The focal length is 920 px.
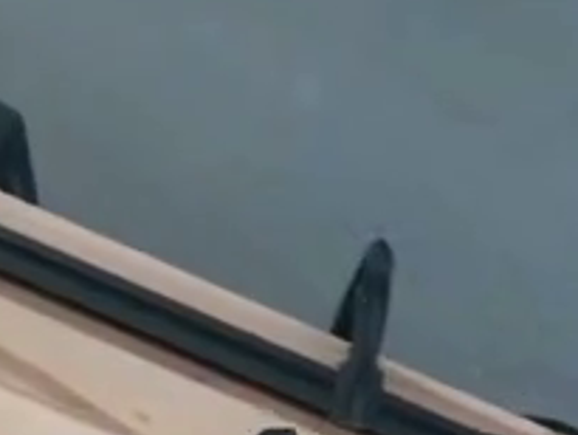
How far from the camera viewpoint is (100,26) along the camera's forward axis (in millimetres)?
1705

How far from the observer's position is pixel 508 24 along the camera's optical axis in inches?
73.41

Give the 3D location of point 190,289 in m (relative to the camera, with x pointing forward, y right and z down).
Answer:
(0.473, -0.051, 0.038)

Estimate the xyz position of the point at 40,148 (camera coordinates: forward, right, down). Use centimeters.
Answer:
(155.0, -41.2, -11.2)

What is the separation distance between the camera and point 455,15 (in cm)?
185.0

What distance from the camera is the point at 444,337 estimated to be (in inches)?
58.43

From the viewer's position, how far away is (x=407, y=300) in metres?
1.507

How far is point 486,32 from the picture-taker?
1842 millimetres

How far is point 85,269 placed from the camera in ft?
1.531

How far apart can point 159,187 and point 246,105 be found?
23.4 centimetres

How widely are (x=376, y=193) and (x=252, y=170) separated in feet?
0.716

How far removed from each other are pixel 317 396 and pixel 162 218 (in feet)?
3.573

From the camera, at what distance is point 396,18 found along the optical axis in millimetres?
1822

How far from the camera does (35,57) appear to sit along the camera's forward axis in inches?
64.79

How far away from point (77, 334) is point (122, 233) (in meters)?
1.041

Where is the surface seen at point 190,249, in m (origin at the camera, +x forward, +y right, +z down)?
(1.493, -0.159, 0.055)

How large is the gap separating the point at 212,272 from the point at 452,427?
105.2cm

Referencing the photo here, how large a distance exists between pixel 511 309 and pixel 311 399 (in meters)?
1.137
